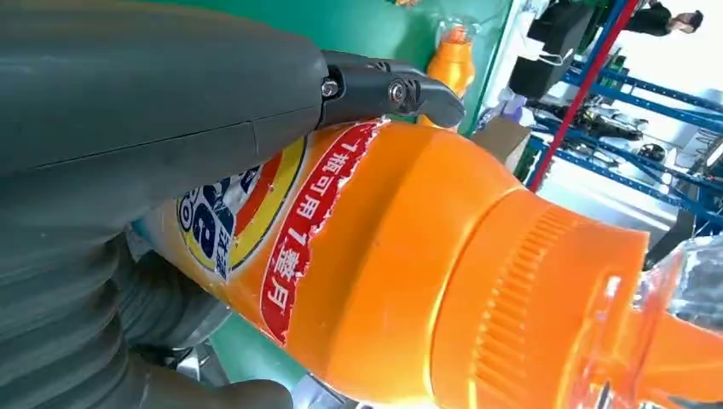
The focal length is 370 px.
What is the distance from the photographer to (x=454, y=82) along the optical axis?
53.6cm
